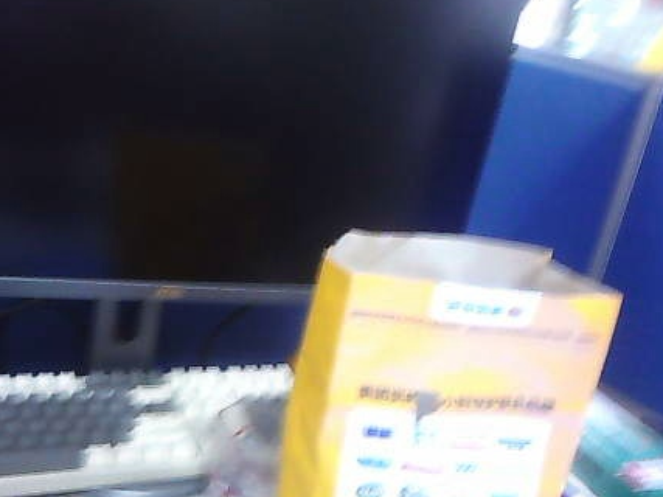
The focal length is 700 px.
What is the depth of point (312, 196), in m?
0.62
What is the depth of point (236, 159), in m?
0.58
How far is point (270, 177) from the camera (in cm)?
60.1
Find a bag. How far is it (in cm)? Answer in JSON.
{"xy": [440, 458], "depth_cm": 40.0}
